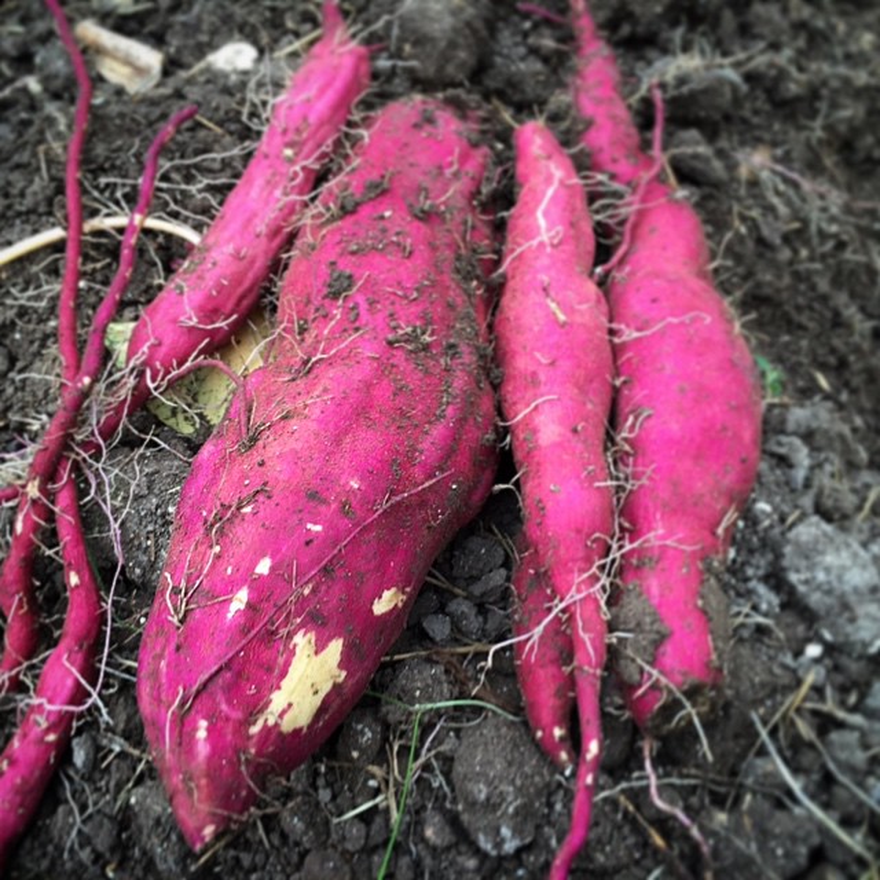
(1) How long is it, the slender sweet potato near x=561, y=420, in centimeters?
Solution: 22.5 centimeters
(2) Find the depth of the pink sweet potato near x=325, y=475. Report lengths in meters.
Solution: 0.340 meters
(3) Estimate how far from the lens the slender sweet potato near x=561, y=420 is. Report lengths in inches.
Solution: 14.7 inches
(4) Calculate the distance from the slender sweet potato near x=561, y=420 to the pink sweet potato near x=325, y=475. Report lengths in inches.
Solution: 3.0 inches
